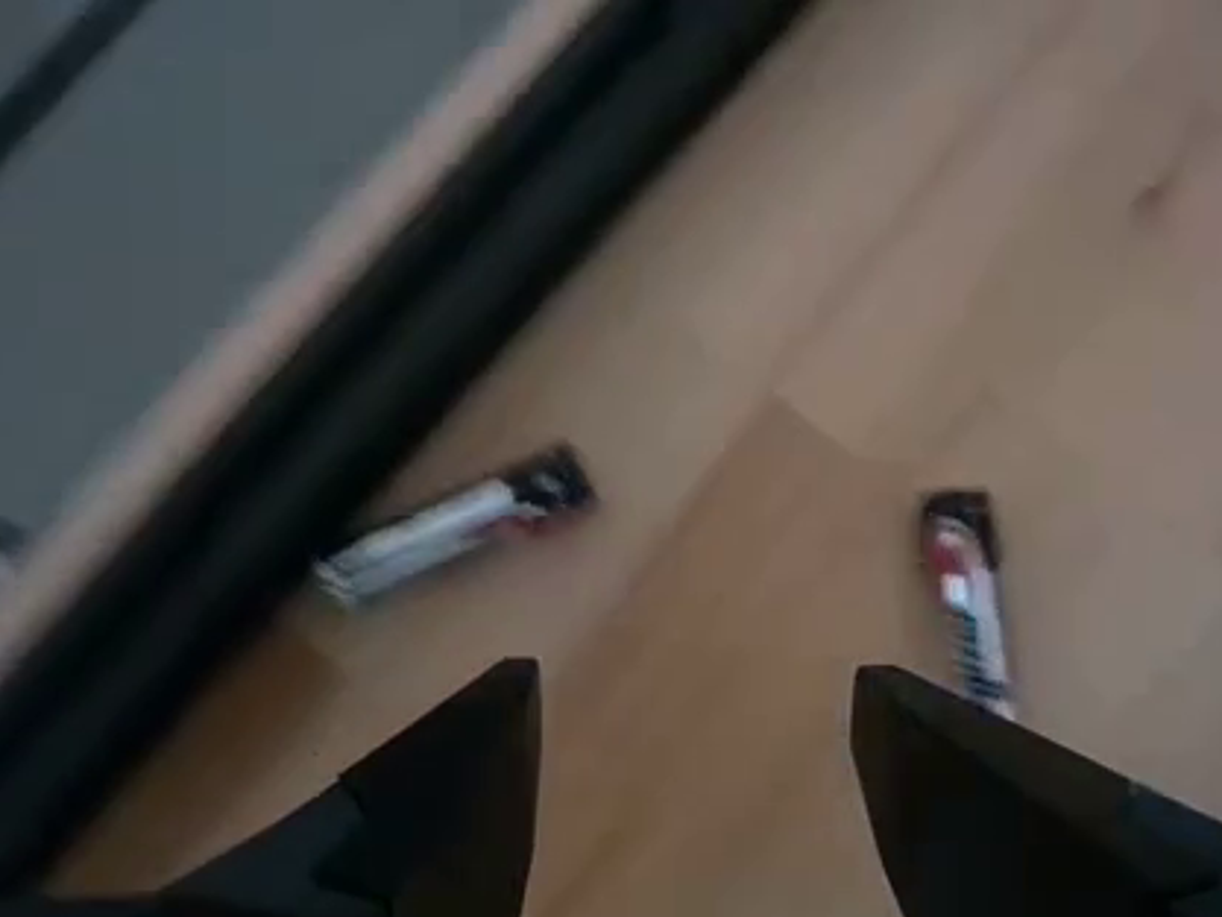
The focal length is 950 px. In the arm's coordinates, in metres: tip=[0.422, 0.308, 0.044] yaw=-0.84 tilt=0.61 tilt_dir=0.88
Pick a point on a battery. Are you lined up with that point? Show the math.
Battery: pixel (505, 508)
Going straight down, the gripper lands at: (700, 722)
Offset right in the image ≈ -0.029 m
Offset up in the image ≈ 0.032 m
Image right, in the arm's axes = (cos(yaw), sin(yaw)) = (cos(-0.84), sin(-0.84)) = (0.667, -0.745)
Image up, in the arm's axes = (-sin(yaw), cos(yaw)) = (0.745, 0.667)
Move = offset right * image right + offset up * image up = -0.029 * (0.667, -0.745) + 0.032 * (0.745, 0.667) = (0.004, 0.043) m
New position = tip + move = (0.422, 0.308) + (0.004, 0.043) = (0.426, 0.351) m
Length of the move = sqrt(0.004^2 + 0.043^2) = 0.043 m
Lined up (within 0.02 m)? 0.043 >= 0.02, so no
